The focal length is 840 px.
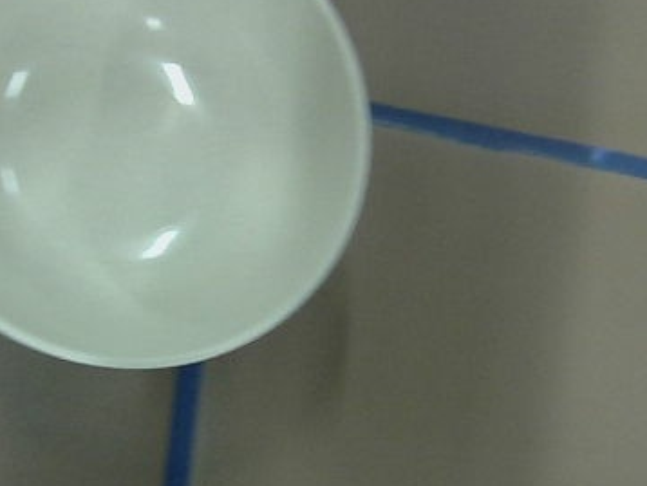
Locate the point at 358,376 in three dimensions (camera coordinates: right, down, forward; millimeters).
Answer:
(15, 56, 348)

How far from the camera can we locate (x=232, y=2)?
29.8cm

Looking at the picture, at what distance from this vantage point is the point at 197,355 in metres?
0.259

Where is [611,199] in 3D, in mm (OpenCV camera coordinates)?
(127, -19, 384)

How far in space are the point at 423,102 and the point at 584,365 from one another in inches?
5.38

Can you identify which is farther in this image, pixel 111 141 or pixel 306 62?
pixel 111 141

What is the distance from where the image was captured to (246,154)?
0.316 meters

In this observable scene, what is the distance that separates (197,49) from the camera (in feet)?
1.031

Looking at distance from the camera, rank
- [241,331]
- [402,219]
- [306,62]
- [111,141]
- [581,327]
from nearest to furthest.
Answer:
[241,331], [306,62], [111,141], [402,219], [581,327]

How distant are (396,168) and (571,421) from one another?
0.137 m

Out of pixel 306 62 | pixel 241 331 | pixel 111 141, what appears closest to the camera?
pixel 241 331

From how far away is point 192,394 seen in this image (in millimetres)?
328

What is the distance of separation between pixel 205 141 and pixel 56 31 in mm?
66

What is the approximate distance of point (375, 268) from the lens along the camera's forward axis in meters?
0.351

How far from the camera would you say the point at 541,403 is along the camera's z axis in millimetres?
372

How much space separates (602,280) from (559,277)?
0.071 ft

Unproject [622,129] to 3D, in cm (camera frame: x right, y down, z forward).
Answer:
(13.2, -5.0, 38.6)

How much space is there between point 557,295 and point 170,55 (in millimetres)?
194

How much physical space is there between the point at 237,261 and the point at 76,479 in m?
0.108

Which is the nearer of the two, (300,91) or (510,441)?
(300,91)

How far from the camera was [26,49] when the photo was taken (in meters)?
0.298

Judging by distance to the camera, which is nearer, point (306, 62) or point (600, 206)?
point (306, 62)

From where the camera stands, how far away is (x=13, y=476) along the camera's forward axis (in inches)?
12.11
